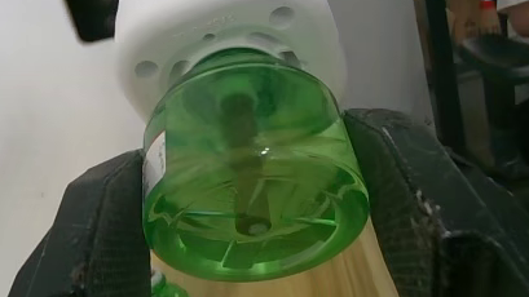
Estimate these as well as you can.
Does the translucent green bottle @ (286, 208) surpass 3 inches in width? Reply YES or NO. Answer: NO.
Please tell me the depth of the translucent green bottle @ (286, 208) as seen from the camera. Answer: Roughly 3.7 inches.
